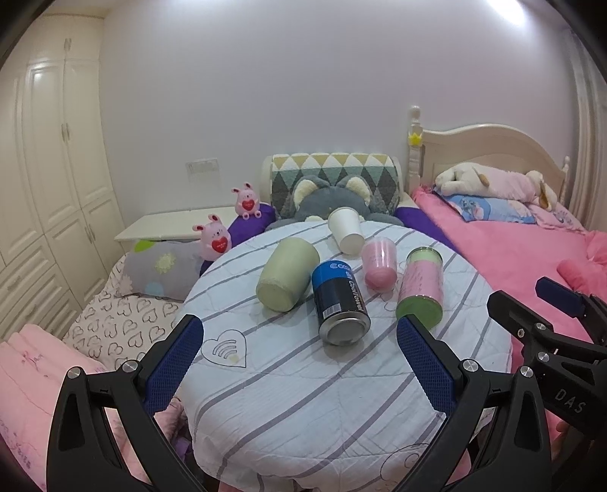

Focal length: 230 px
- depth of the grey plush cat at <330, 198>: 101 centimetres
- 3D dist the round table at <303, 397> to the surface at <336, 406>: 4 centimetres
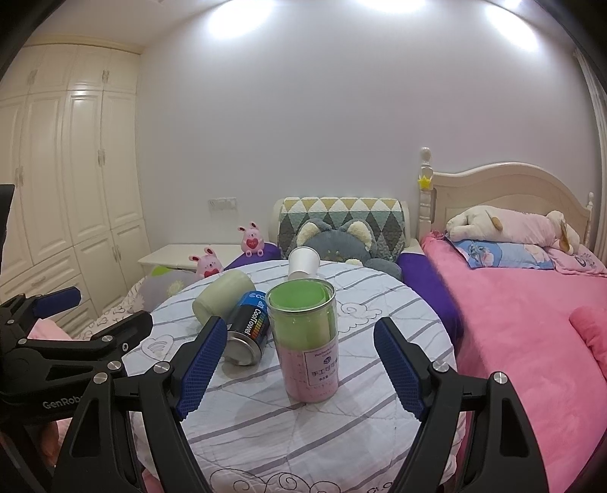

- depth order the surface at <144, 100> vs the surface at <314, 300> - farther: the surface at <144, 100>
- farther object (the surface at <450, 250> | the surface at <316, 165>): the surface at <316, 165>
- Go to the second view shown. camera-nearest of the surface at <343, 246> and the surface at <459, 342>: the surface at <459, 342>
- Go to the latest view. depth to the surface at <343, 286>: 49 centimetres
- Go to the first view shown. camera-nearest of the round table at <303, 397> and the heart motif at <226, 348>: the round table
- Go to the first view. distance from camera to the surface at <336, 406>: 20 centimetres
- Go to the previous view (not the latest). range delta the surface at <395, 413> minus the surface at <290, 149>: -107 centimetres
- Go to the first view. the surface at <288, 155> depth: 121 centimetres
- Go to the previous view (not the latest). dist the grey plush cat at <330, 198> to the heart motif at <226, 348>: 85 centimetres
